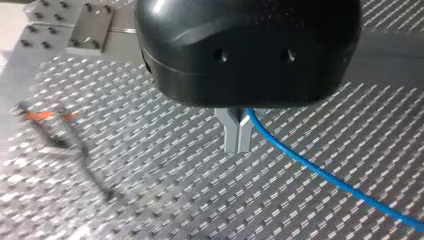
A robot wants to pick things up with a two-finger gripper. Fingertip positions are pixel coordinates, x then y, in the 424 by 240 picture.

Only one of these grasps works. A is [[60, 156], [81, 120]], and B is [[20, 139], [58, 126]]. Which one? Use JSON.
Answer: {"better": "B", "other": "misses"}

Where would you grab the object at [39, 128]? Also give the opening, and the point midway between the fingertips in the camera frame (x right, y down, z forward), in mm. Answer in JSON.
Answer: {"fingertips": [[41, 154], [49, 106]], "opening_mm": 43, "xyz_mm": [-129, 0, 231]}

